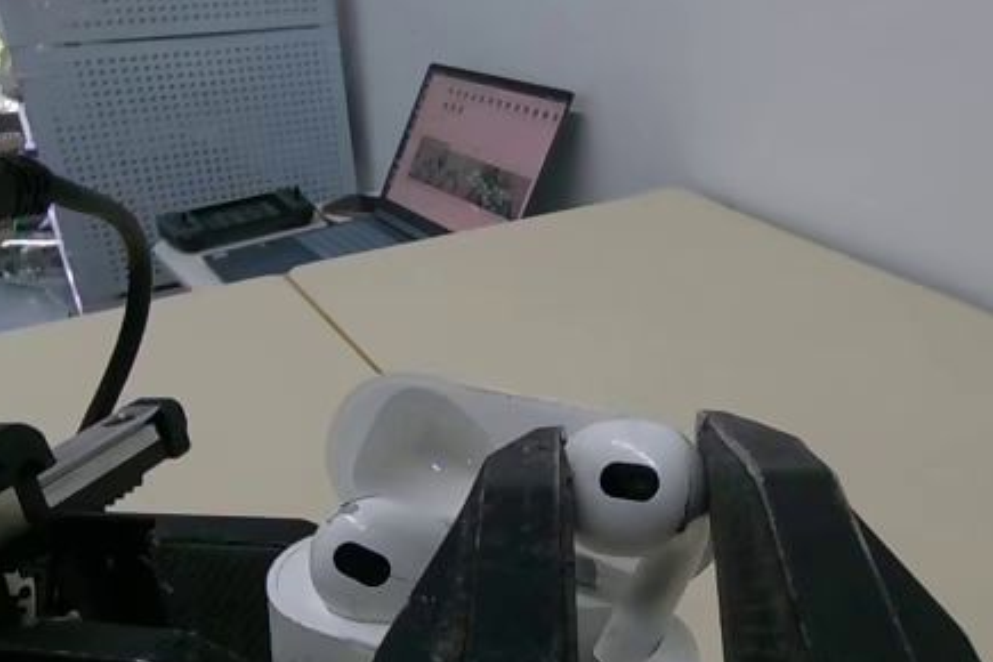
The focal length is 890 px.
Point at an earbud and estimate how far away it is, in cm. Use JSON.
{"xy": [370, 553], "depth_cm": 10.6}
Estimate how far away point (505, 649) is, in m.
0.063
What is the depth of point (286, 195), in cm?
129.5
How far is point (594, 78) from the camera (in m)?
0.996
